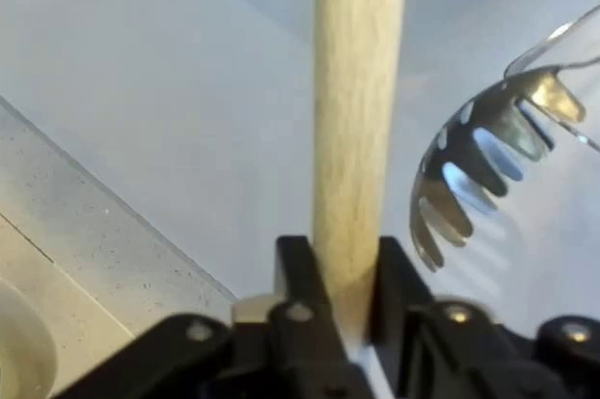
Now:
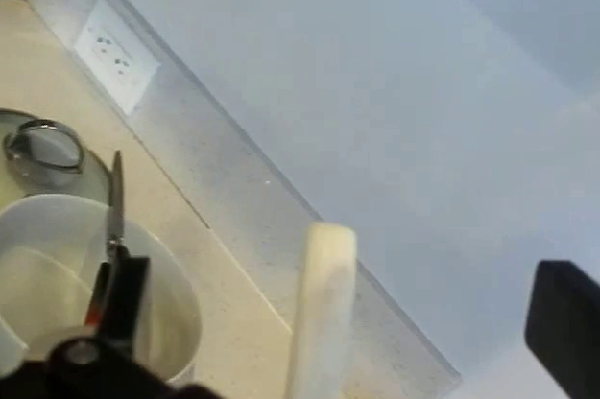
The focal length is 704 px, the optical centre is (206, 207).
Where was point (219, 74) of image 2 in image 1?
[43, 107]
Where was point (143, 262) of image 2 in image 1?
moved
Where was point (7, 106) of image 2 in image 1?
out of view
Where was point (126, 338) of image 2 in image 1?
on the gripper
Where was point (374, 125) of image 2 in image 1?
[199, 138]
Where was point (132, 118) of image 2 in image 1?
out of view
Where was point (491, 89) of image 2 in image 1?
[297, 93]
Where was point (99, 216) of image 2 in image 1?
out of view
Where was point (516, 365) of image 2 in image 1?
hidden
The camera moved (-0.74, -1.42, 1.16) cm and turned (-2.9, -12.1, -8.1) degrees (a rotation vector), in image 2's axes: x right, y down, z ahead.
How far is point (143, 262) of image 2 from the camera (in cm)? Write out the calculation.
Match in image 1: it moved, so can't triangulate
Estimated depth ≈ 15.0 cm
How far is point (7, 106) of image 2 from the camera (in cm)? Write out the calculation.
Match in image 1: out of view, so can't triangulate
Estimated depth ≈ 72.4 cm
